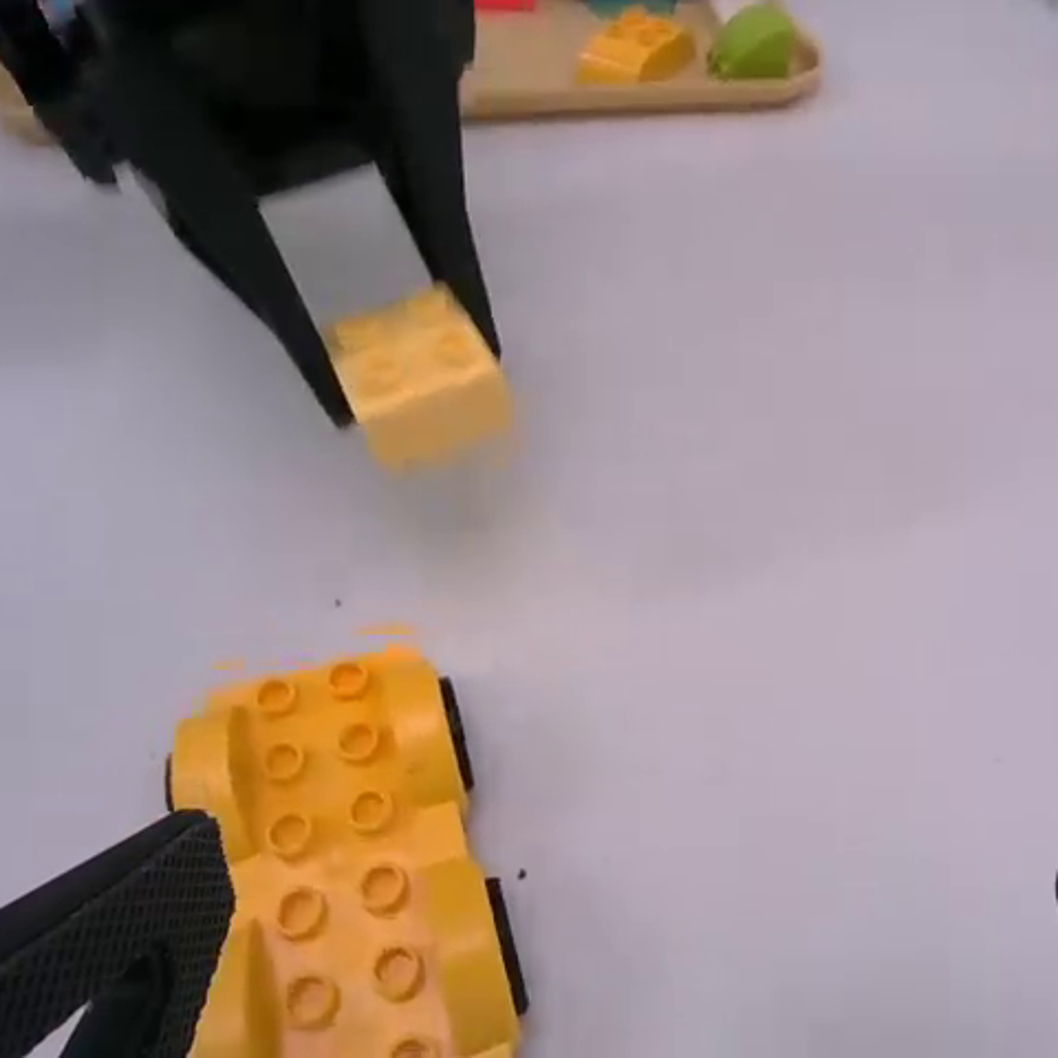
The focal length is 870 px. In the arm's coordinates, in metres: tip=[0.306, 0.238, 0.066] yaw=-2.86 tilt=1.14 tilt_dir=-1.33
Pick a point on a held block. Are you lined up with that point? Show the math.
Held block: pixel (419, 380)
Going straight down, the gripper lands at: (602, 1034)
Error right in the image ≈ -0.044 m
Error up in the image ≈ 0.111 m
Image right, in the arm's axes = (cos(yaw), sin(yaw)) = (cos(-2.86), sin(-2.86)) = (-0.961, -0.278)
Image up, in the arm's axes = (-sin(yaw), cos(yaw)) = (0.278, -0.961)
Move = error right × image right + error up × image up = -0.044 × (-0.961, -0.278) + 0.111 × (0.278, -0.961) = (0.073, -0.094) m
Target = tip + move = (0.306, 0.238) + (0.073, -0.094) = (0.379, 0.144) m
Length of the move = √(0.073² + (-0.094)²) = 0.119 m
Lined up (within 0.02 m)? 0.119 ≥ 0.02, so no
